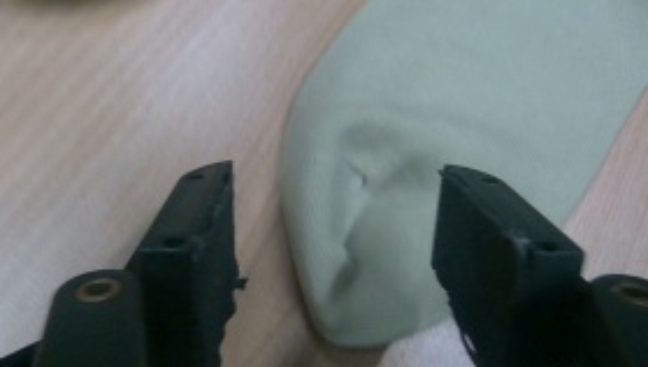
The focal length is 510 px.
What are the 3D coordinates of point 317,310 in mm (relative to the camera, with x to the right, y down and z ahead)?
(-2, 28, 112)

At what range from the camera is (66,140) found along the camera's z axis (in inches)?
4.76

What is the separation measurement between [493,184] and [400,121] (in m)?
0.042

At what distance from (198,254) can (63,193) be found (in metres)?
0.064

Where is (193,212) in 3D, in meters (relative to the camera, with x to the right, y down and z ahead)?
(-0.021, 0.005, 0.081)

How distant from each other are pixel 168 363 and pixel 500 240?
5.3 cm

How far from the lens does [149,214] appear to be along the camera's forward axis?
0.387 feet

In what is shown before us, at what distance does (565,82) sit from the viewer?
0.148 meters

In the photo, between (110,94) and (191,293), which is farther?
(110,94)

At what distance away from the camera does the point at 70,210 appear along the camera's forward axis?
11.5cm

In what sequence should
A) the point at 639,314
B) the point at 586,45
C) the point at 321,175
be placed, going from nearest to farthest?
the point at 639,314, the point at 321,175, the point at 586,45

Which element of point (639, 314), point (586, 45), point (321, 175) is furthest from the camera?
point (586, 45)

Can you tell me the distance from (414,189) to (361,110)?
0.080ft

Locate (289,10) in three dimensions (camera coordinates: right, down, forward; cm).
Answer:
(-1.0, -4.9, 14.4)

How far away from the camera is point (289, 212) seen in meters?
0.121

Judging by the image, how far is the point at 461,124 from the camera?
0.452ft

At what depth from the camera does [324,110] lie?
0.132 meters

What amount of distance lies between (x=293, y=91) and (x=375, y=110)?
22mm

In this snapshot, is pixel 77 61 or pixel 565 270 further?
pixel 77 61

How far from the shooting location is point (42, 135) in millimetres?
120

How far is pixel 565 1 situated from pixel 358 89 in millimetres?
75

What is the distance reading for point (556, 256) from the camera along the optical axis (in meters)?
0.072

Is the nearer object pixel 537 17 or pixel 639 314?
pixel 639 314
